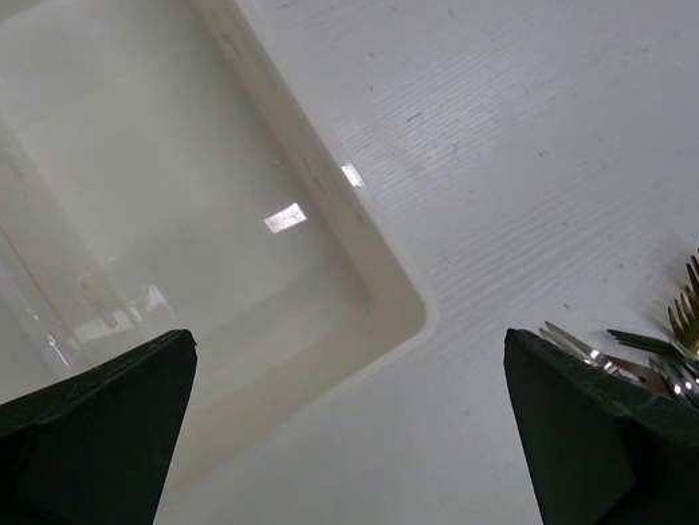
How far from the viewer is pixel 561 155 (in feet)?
1.045

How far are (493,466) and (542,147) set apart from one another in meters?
0.196

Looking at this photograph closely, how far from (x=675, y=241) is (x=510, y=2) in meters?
0.180

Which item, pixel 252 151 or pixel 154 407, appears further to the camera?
pixel 252 151

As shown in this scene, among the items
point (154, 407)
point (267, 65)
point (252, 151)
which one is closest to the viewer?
point (154, 407)

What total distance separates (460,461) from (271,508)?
0.114 meters

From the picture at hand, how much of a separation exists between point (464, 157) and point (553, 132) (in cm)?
5.8

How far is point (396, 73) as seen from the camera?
1.025 feet

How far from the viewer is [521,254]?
1.031 ft

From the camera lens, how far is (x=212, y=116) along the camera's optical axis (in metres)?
0.301

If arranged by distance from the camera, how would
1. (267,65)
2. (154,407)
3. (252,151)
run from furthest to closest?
1. (252,151)
2. (267,65)
3. (154,407)

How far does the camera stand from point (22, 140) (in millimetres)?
290

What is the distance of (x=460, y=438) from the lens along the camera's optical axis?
1.009 ft

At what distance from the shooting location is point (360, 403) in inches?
11.97

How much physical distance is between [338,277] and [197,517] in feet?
0.522

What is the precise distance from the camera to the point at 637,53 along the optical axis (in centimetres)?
32.5

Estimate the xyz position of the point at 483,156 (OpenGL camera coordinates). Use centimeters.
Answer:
(8.1, 6.3, -31.5)

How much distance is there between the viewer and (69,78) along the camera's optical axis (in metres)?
0.295

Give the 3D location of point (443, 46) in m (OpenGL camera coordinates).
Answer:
(0.056, 0.128, -0.315)

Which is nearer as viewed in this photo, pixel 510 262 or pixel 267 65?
pixel 267 65

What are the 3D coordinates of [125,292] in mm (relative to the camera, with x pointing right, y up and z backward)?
(-123, -16, -292)

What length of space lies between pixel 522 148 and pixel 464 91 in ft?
0.159

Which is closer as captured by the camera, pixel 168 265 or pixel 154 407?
pixel 154 407
